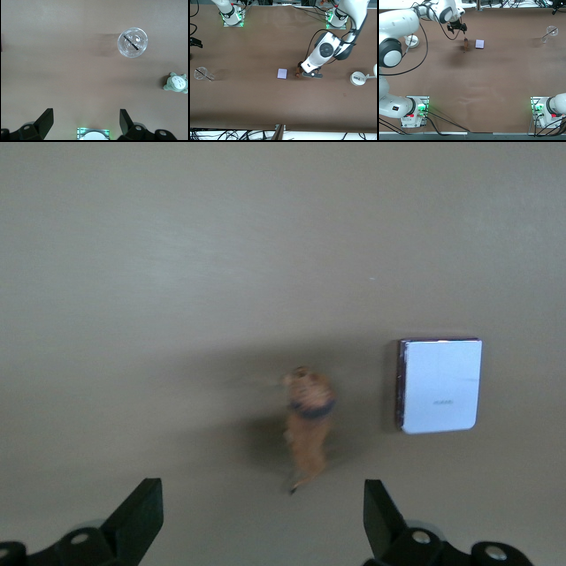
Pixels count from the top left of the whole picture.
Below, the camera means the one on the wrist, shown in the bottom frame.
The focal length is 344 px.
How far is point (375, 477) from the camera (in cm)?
33.9
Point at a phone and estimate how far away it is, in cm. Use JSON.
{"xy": [439, 385], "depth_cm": 31.4}
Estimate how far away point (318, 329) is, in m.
0.309
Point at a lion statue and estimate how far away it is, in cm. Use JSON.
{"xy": [304, 426], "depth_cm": 28.8}
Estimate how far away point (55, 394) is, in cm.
29.1
